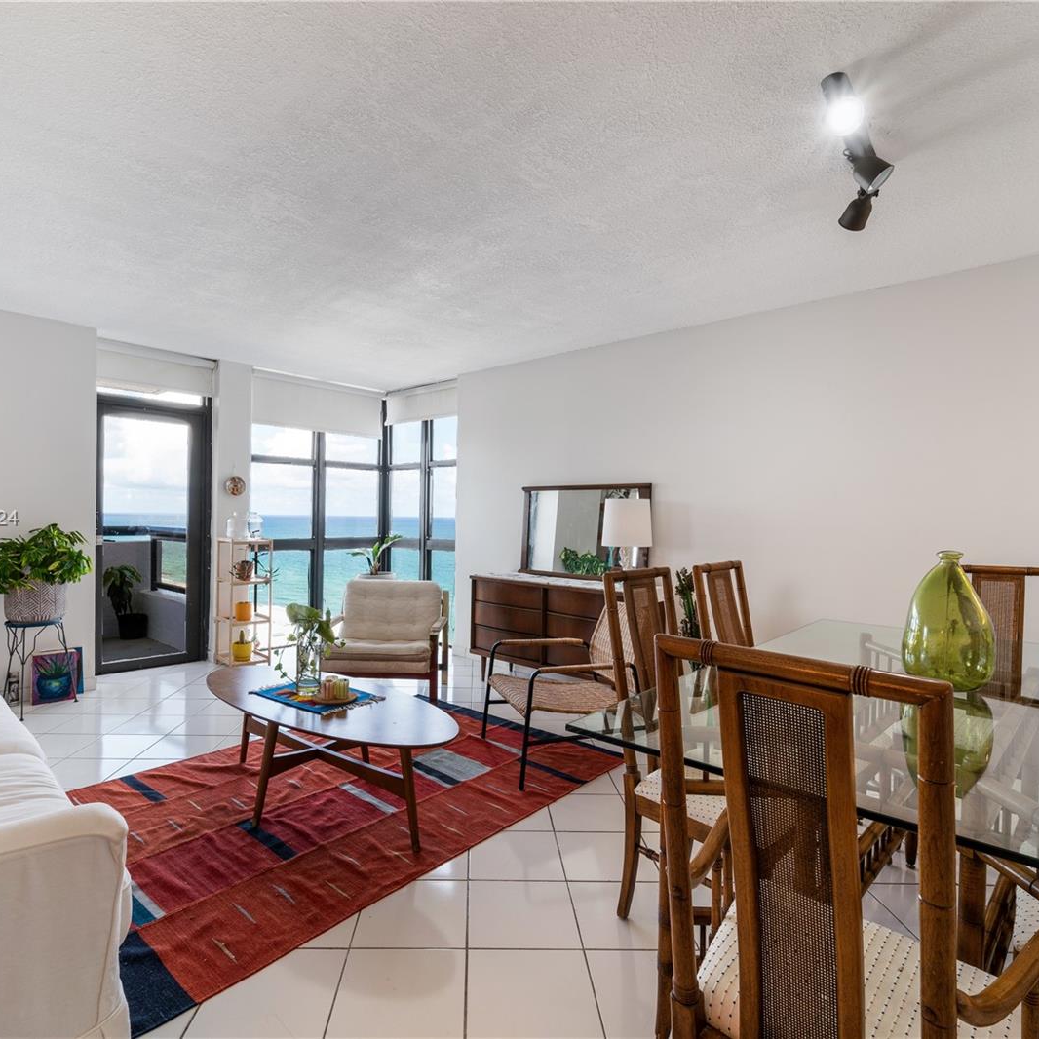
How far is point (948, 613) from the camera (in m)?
1.77
